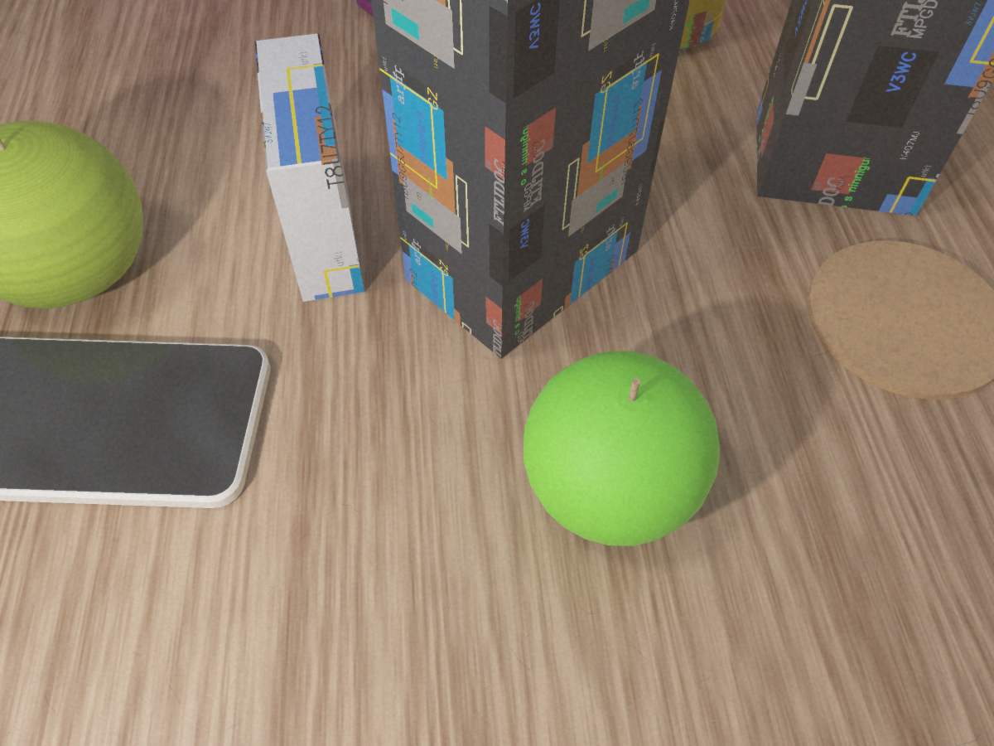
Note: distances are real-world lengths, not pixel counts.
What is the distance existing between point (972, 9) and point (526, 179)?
19.8 cm

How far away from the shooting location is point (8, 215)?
0.330 m

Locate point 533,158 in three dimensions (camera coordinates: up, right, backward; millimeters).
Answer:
(74, 12, -291)

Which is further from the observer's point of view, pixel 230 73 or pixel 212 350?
pixel 230 73

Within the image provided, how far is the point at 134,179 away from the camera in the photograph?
436 millimetres

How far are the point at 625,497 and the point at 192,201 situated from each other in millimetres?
277

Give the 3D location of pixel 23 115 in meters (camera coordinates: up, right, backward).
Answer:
(0.141, -0.259, -0.464)

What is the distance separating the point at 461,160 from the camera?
29.9 centimetres

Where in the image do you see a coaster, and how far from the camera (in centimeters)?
(905, 319), 38.1 centimeters

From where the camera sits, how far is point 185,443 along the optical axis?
33.8 centimetres

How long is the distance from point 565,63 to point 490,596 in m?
0.187

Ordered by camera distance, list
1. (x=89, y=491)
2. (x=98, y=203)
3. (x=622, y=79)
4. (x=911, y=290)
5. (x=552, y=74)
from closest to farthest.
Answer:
1. (x=552, y=74)
2. (x=622, y=79)
3. (x=89, y=491)
4. (x=98, y=203)
5. (x=911, y=290)

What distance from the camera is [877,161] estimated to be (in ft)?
1.316

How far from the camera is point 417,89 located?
29.3 centimetres

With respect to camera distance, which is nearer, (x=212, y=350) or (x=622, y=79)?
(x=622, y=79)

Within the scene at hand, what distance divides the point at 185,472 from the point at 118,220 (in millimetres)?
113

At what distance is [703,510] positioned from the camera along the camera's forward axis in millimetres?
332

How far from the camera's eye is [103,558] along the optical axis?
1.045ft
